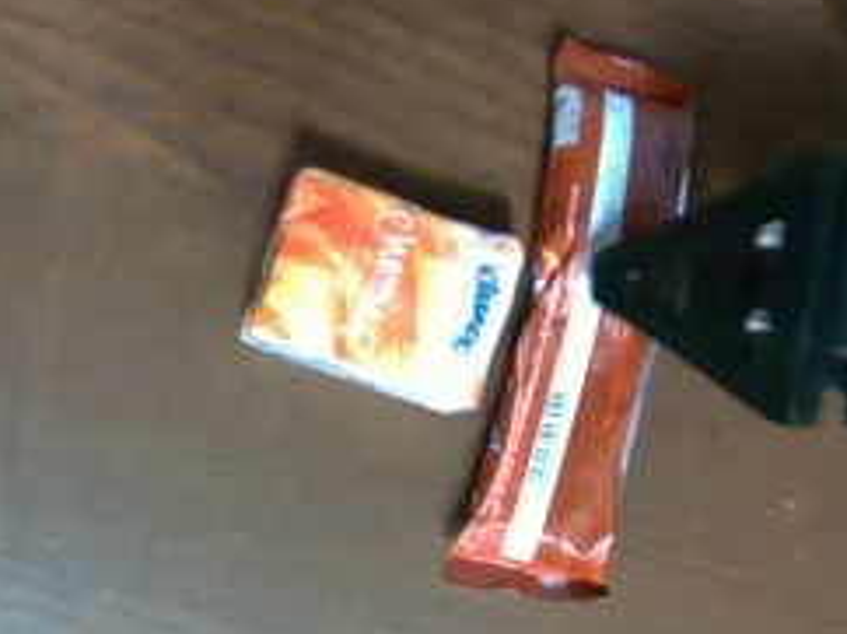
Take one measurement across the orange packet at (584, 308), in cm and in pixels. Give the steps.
Physical size ≈ 17.3 cm
Endpoints: (523, 594), (638, 60)
Size in the image = √((638 - 523)² + (594 - 60)²) = 546 px
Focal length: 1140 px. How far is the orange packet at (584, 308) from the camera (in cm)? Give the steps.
Distance from the camera = focal length · physical size / size in the image = 1140 · 17.3 / 546 = 36.1 cm
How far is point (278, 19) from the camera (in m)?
0.354
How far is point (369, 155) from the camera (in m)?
0.361
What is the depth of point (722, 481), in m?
0.384
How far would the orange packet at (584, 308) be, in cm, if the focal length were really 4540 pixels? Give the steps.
Distance from the camera = focal length · physical size / size in the image = 4540 · 17.3 / 546 = 143.8 cm
